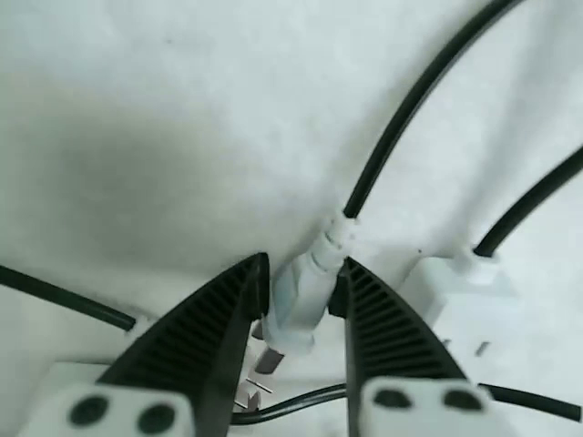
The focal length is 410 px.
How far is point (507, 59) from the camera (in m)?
0.087
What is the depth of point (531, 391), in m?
0.173
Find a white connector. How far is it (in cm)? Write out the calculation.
Location: (302, 289)
Edges: (278, 350), (331, 219)
Span in pixels = √((331 - 278)² + (350 - 219)²) = 141 px
True span ≈ 4.1 cm
Distance from the camera = focal length · true span / span in pixels = 410 · 4.1 / 141 = 11.9 cm
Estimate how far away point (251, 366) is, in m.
0.151
